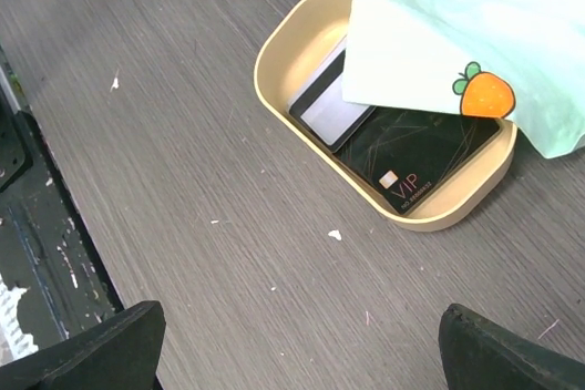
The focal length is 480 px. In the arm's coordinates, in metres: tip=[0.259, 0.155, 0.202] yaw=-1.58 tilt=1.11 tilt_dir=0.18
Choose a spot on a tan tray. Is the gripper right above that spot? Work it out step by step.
Tan tray: pixel (307, 34)
Going straight down, the gripper lands at: (402, 335)
Gap right in the image ≈ -0.058 m
Gap up in the image ≈ 0.225 m
Image right, in the arm's axes = (cos(yaw), sin(yaw)) = (cos(-1.58), sin(-1.58)) = (-0.009, -1.000)
Image up, in the arm's axes = (-sin(yaw), cos(yaw)) = (1.000, -0.009)
Move = gap right × image right + gap up × image up = -0.058 × (-0.009, -1.000) + 0.225 × (1.000, -0.009) = (0.226, 0.056) m
Goal = tip + move = (0.259, 0.155) + (0.226, 0.056) = (0.485, 0.211) m
Length of the move = √(0.226² + 0.056²) = 0.233 m
Lined up (within 0.02 m)? 0.233 ≥ 0.02, so no
